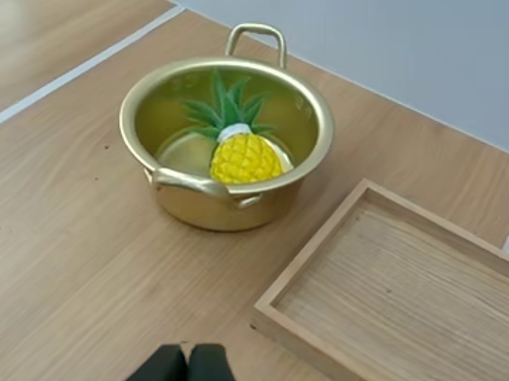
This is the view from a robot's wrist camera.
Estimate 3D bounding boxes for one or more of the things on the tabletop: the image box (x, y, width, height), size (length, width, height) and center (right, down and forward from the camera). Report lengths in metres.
1. gold metal pot: [119, 23, 215, 207]; [0.165, 0.159, 0.090]; [-0.024, -0.040, 0.449] m

